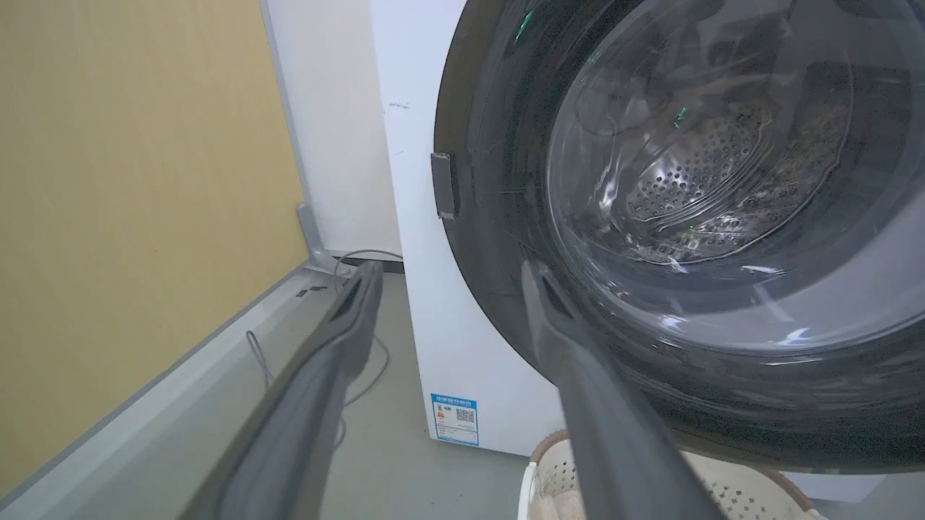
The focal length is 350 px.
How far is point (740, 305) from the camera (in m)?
0.36
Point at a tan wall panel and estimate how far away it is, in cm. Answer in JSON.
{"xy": [144, 180], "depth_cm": 61.6}
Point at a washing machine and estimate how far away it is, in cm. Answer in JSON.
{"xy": [433, 325], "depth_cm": 45.2}
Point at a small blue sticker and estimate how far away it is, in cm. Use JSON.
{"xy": [454, 418], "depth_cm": 53.5}
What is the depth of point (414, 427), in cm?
63.9
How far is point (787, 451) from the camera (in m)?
0.30
